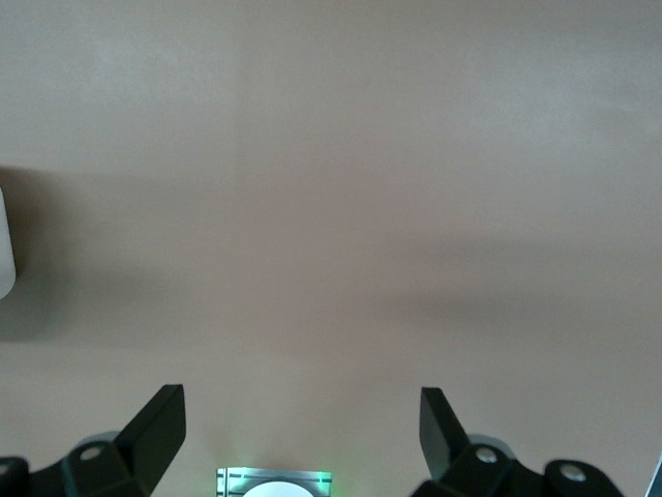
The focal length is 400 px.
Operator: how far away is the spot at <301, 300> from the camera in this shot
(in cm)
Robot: Roughly 59 cm.
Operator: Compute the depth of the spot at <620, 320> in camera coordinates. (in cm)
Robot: Roughly 62 cm.
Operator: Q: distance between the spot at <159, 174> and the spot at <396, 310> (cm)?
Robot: Roughly 39 cm.
